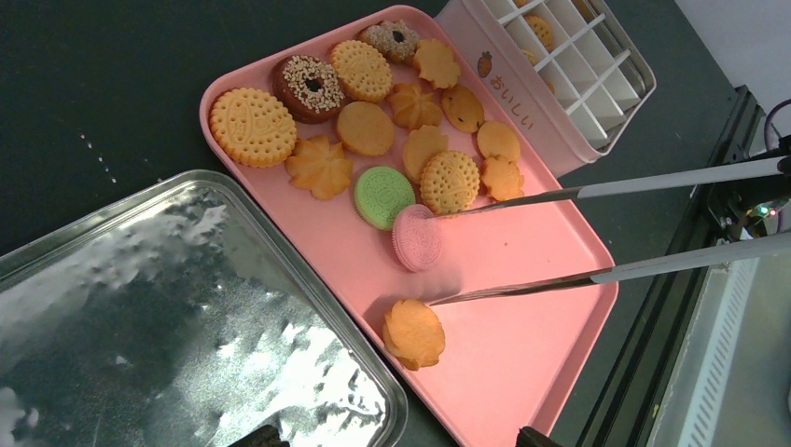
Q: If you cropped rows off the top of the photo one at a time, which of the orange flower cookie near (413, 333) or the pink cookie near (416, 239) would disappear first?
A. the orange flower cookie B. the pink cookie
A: B
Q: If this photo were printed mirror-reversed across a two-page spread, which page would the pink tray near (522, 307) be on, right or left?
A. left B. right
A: A
